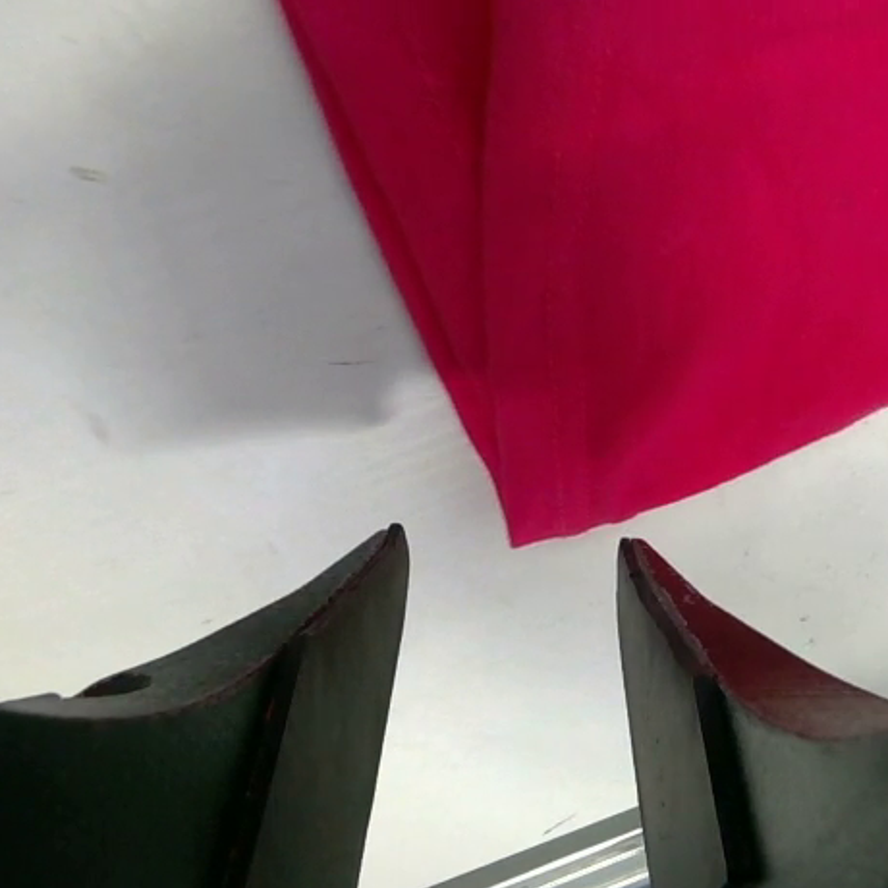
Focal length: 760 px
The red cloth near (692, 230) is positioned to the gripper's right.
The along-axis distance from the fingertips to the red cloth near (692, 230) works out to 6 centimeters.
